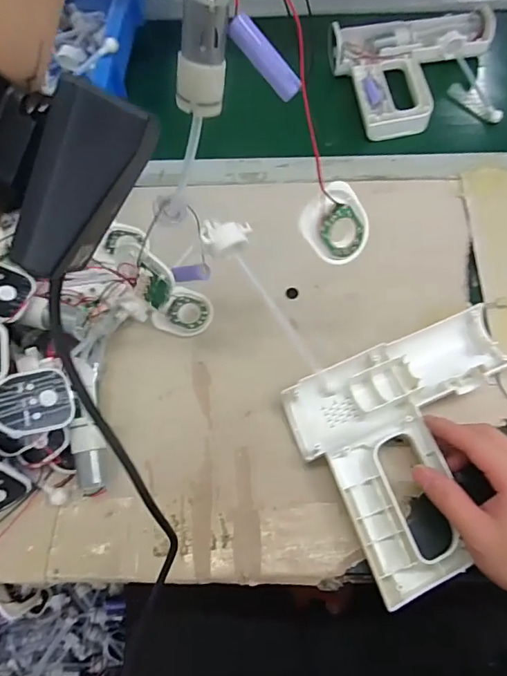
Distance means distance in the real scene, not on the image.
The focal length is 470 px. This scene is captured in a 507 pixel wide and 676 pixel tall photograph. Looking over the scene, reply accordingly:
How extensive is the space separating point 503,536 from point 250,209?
1.191ft

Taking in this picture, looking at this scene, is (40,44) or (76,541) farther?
(76,541)

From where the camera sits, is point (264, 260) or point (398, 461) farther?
point (264, 260)

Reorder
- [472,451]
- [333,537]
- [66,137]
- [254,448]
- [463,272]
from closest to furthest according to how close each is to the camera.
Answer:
[66,137], [472,451], [333,537], [254,448], [463,272]

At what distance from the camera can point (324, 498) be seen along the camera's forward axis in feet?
1.271

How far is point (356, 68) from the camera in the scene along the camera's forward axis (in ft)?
2.002

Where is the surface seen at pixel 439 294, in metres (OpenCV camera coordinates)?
(0.189, -0.044, 0.466)

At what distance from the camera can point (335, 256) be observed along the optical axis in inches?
13.71

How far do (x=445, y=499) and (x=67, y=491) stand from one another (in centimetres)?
30.6

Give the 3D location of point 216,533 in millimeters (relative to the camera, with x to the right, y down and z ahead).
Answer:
(-30, 160, 385)

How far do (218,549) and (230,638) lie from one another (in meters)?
0.174

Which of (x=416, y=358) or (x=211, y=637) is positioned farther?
(x=211, y=637)

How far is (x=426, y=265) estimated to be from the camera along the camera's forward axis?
46.5 cm

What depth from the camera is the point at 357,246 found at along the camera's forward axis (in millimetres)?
354

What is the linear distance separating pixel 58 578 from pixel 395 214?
455 millimetres

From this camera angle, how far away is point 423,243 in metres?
0.466

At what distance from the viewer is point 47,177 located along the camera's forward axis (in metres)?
0.166

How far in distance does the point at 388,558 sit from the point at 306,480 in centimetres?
8.6

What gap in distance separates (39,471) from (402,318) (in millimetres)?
365

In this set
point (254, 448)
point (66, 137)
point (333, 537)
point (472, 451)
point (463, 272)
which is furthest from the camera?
point (463, 272)

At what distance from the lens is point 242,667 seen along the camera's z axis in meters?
0.463

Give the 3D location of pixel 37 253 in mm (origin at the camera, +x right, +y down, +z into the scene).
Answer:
(-77, -30, 175)

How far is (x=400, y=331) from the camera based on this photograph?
1.539ft
